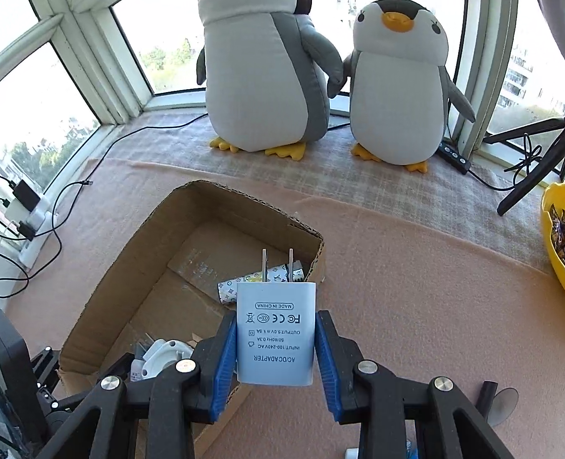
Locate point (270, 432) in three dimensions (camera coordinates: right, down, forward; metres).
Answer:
(-0.009, 0.172, 0.169)

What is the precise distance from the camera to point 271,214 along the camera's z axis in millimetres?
221

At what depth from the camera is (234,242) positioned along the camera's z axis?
0.273 metres

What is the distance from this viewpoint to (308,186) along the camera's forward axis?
311 mm

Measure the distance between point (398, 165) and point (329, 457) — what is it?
1.111 ft

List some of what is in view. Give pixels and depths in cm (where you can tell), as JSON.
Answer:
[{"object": "box", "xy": [116, 262], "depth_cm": 21.5}, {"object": "white AC charger", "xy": [274, 329], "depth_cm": 10.3}, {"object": "yellow bowl", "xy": [558, 253]}, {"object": "lighter", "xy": [229, 290], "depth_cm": 22.8}, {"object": "black tripod", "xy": [547, 161]}]

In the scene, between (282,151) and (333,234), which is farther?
(282,151)

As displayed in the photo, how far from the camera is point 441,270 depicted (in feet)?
0.740

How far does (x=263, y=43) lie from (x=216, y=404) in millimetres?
308

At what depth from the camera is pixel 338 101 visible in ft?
1.250

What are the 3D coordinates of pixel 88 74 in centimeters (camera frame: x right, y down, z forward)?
(-43.9, -37.2, 38.5)

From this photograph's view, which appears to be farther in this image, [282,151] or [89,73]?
[89,73]

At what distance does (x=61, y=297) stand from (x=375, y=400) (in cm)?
43.5

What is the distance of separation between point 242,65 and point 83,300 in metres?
0.369

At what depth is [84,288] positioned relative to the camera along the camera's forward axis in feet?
0.918

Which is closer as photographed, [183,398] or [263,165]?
[183,398]

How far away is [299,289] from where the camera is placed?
0.352 ft

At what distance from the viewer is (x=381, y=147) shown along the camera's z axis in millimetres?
291
